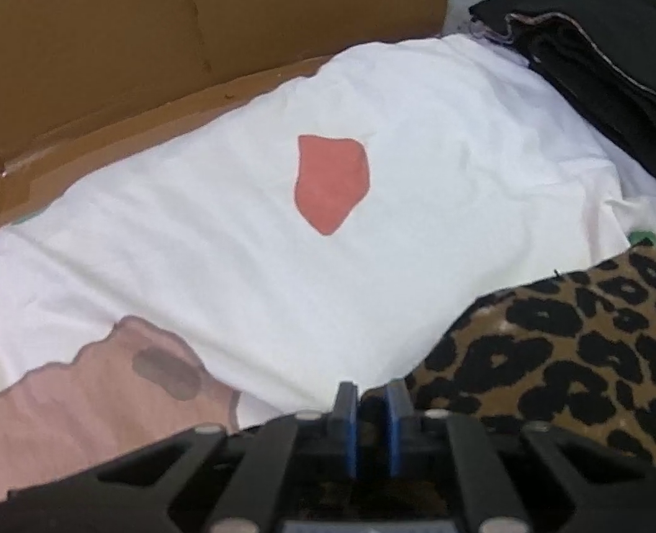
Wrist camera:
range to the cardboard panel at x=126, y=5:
0.29 metres
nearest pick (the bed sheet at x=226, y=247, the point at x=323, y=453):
The point at x=323, y=453
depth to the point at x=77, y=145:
0.34 metres
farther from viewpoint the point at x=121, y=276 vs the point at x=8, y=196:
The point at x=8, y=196
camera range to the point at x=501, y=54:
0.34 metres
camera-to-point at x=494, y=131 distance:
0.28 metres
